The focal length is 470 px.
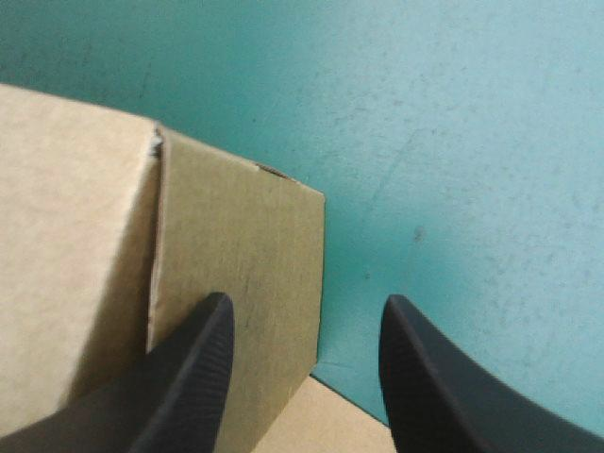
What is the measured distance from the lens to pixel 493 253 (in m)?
0.254

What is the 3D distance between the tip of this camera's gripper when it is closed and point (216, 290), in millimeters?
27

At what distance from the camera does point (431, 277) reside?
261 millimetres

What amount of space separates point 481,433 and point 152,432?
44 mm

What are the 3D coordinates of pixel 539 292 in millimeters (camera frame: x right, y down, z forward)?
(126, 46, 248)

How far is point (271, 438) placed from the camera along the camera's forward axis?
0.280 metres

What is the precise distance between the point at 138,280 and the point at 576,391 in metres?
0.242

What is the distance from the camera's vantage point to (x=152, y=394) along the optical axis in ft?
0.243

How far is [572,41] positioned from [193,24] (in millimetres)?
218

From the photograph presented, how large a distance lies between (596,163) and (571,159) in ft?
0.040

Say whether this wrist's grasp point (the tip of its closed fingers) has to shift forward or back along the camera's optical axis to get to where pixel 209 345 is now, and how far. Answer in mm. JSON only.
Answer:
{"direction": "back", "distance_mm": 27}

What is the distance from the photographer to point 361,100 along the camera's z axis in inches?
10.71

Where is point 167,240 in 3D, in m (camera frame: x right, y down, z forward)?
(-0.029, 0.008, 0.102)

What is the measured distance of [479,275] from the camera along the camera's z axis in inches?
10.04

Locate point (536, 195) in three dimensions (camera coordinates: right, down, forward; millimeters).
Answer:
(125, -5, 249)

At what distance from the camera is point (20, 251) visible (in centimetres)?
9.4

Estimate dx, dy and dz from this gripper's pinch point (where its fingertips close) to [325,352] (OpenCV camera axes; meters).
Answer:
(0.013, 0.055, 0.152)

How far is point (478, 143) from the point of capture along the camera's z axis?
256mm

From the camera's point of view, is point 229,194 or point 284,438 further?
point 284,438

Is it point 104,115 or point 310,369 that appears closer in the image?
point 104,115

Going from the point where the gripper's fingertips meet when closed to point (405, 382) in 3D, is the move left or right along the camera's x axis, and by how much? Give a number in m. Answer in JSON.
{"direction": "right", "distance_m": 0.020}

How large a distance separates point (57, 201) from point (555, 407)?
0.259 meters

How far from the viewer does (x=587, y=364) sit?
9.53 inches

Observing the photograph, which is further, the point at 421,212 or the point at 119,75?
the point at 119,75

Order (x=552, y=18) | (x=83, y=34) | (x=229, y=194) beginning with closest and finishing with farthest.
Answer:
(x=229, y=194)
(x=552, y=18)
(x=83, y=34)

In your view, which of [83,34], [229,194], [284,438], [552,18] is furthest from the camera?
[83,34]

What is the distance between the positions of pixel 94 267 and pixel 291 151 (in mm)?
199
